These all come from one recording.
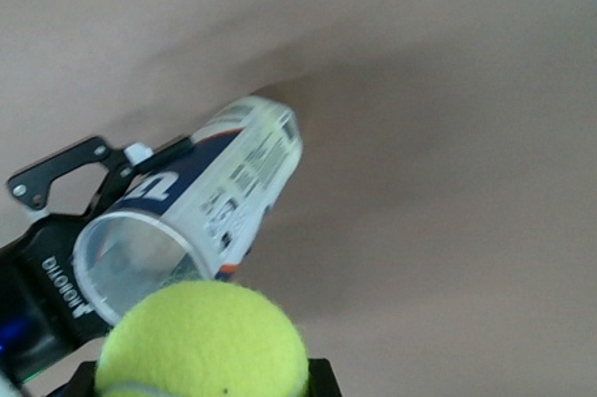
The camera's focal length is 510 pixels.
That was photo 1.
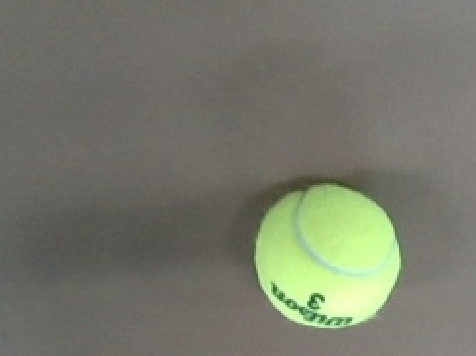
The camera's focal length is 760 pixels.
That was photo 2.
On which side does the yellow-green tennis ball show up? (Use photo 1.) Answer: left
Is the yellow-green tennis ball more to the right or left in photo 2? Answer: right
